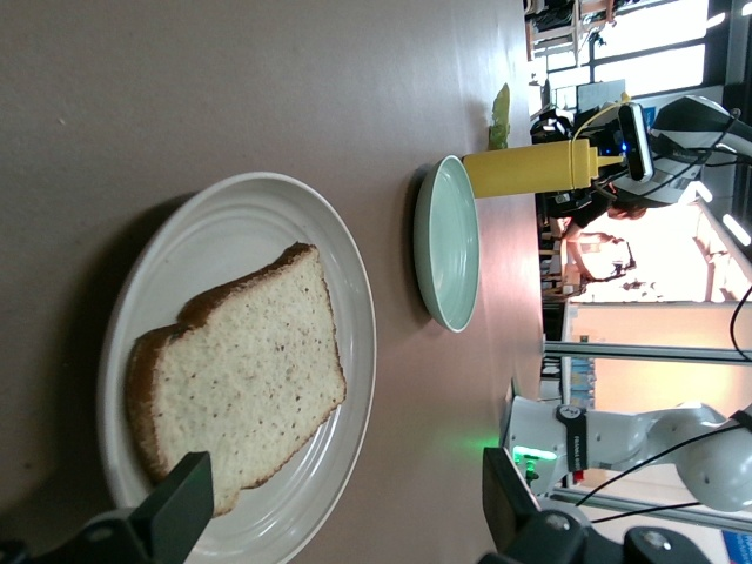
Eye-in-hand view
1. is it lined up with the slice located at column 239, row 382 within 3 centimetres or not
Answer yes or no.
no
2. On the wrist camera, does the arm need to shift up or down to be pointed dead at the plate located at column 444, row 237?
up
3. Operator check: the plate located at column 444, row 237 left or right of TCP?
right
4. Ignoring left-right and up-down, how far ahead of the fingers along the gripper's axis is the plate located at column 444, row 237? (Unit: centimetres) A rough figure will do. Write numbers in words.
forty centimetres
5. i need the depth for the slice located at column 239, row 382
(Unit: centimetres) A rough figure will do. Write numbers in words.
twenty-one centimetres
